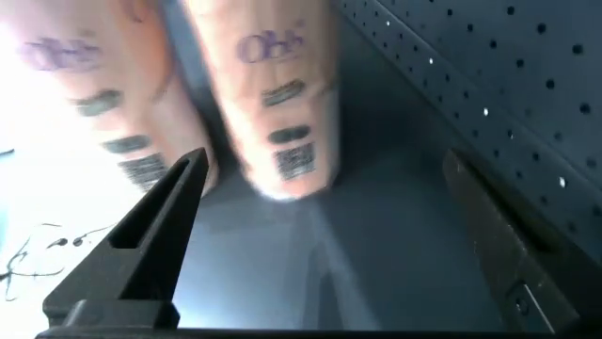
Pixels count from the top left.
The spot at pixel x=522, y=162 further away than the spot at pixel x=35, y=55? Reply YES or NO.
YES

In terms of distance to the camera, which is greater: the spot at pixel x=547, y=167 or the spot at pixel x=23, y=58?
the spot at pixel x=547, y=167

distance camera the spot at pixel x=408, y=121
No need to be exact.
28 cm

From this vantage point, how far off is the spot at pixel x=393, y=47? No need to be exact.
33 cm

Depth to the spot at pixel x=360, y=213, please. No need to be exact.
23 cm

